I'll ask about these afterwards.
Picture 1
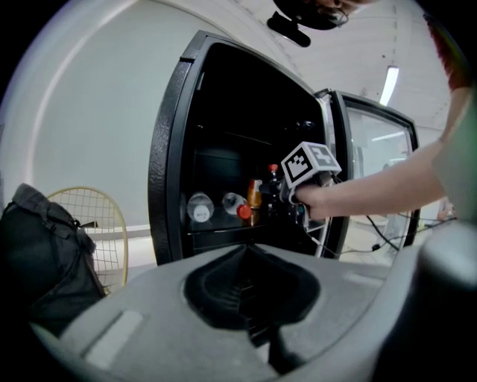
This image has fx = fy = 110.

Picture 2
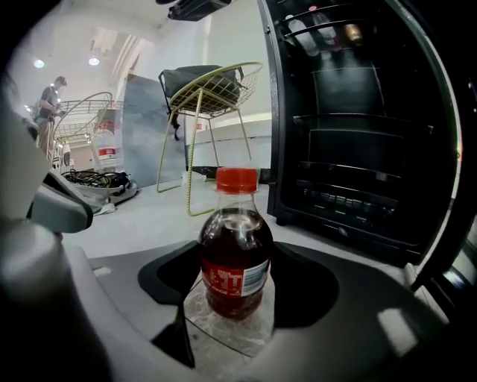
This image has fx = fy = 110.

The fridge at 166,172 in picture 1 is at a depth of eleven centimetres.
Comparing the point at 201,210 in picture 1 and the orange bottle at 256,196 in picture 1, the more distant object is the orange bottle at 256,196 in picture 1.
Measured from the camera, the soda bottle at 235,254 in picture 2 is seven centimetres away.
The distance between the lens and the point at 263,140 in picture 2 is sixty-eight centimetres.
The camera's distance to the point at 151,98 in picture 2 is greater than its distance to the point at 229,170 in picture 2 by fifty-four centimetres.
